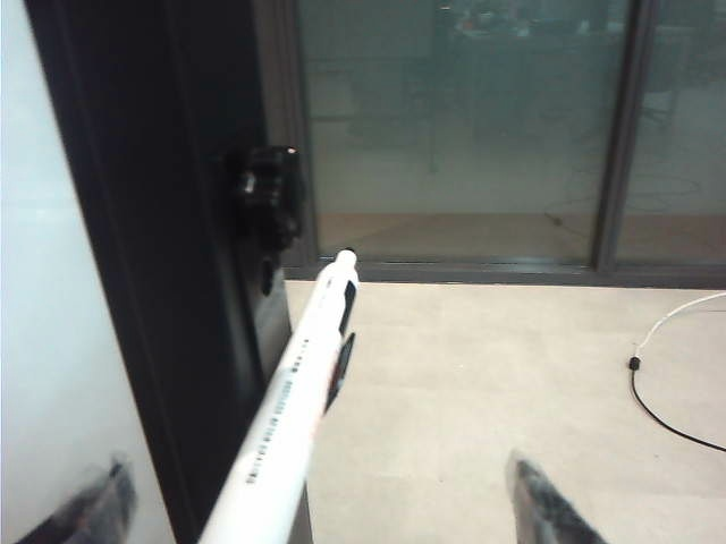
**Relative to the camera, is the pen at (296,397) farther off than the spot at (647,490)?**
no

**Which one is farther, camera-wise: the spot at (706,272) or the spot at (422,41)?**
the spot at (706,272)

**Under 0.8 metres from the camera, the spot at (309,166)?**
no

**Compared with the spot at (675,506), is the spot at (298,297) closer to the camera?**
no

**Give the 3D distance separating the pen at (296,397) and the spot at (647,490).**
around 1.20 metres

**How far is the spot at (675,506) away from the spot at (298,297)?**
around 1.18 metres

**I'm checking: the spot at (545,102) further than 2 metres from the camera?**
no

